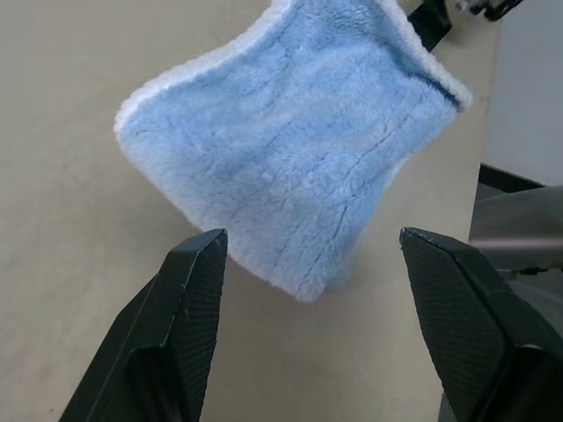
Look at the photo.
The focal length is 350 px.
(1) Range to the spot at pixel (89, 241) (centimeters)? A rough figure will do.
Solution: The camera is 16cm from the spot at pixel (89, 241).
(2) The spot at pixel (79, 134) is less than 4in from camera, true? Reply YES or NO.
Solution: NO
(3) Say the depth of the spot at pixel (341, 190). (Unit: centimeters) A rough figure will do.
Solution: 14cm.
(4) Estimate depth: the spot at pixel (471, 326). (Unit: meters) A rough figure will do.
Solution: Roughly 0.07m.
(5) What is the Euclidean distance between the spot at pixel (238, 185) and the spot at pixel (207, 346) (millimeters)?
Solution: 72mm
